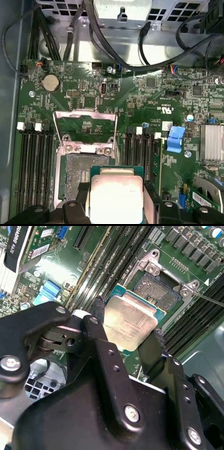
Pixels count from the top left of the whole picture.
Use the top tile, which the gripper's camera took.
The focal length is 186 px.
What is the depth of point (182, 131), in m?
0.218
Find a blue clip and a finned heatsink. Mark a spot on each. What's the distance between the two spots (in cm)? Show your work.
Blue clip: pixel (175, 138), depth ≈ 22.1 cm
Finned heatsink: pixel (220, 142), depth ≈ 21.4 cm
Gap across the image ≈ 5.1 cm
Depth gap = 22.1 − 21.4 = 0.7 cm
Total distance = √(gap across the image² + depth gap²) = √(5.1² + 0.7²) = 5.1 cm
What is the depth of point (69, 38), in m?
0.249
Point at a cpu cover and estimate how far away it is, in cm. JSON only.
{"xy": [85, 115], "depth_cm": 22.6}
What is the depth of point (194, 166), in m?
0.222
